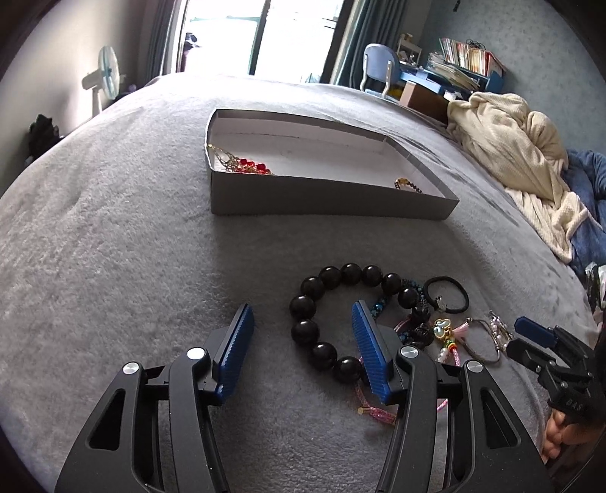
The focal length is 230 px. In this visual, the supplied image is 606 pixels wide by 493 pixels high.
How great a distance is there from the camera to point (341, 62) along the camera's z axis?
179.1 cm

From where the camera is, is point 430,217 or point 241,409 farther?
point 430,217

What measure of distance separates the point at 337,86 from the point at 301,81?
5.623 feet

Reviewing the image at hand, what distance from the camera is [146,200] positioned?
160 mm

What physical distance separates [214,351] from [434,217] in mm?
277

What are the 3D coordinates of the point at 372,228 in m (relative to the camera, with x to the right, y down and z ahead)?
(0.062, -0.020, 0.205)

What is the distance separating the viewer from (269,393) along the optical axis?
90 mm

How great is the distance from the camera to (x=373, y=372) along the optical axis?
77mm

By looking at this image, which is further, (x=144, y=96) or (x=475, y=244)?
(x=144, y=96)

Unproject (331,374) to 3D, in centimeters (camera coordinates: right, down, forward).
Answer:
(1.4, 6.2, 10.4)

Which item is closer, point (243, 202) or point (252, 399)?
point (252, 399)

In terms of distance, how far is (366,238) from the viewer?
0.19 m

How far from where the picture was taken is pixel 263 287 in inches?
5.28

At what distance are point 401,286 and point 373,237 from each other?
0.199ft

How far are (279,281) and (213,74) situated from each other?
940mm

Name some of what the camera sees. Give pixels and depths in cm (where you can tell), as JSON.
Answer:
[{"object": "crumpled cream blanket", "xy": [511, 151]}, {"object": "fan", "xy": [108, 72]}, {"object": "dark bracelet", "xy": [407, 185]}, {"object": "shallow grey box", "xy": [322, 197], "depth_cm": 18.2}, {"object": "chair", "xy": [378, 68], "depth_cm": 109.4}]

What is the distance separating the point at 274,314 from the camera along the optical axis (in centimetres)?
12.3

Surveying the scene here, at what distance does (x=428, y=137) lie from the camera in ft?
2.45
